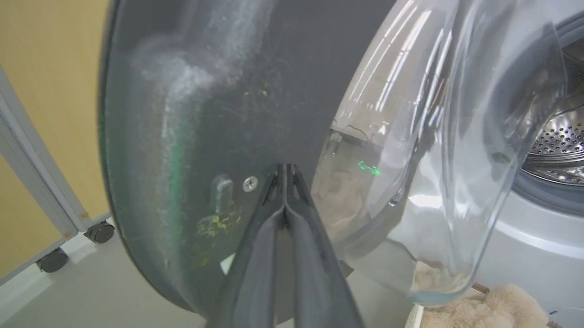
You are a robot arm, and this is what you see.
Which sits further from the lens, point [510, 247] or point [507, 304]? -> point [510, 247]
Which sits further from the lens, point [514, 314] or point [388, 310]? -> point [388, 310]
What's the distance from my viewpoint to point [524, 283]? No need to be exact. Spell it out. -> four hundred forty-three millimetres
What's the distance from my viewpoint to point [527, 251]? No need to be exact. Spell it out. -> four hundred sixteen millimetres
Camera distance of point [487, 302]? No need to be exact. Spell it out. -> three hundred ninety-seven millimetres
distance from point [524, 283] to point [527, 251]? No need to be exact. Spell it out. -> ninety-two millimetres
